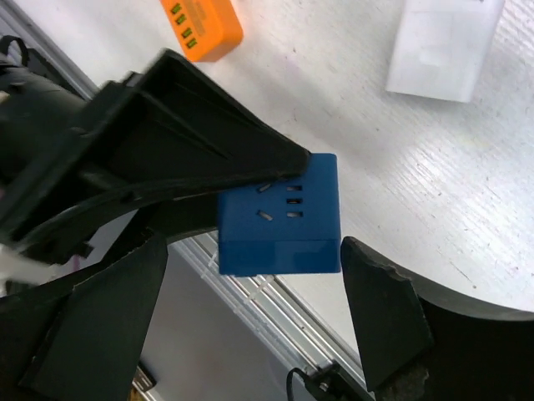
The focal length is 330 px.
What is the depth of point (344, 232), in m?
0.32
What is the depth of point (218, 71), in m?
0.32
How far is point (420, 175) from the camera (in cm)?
26.0
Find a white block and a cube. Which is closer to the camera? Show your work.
White block: at (446, 46), depth ≈ 19.5 cm
Cube: at (279, 217), depth ≈ 15.3 cm
Depths: 15.3 < 19.5
Closer to the camera: cube
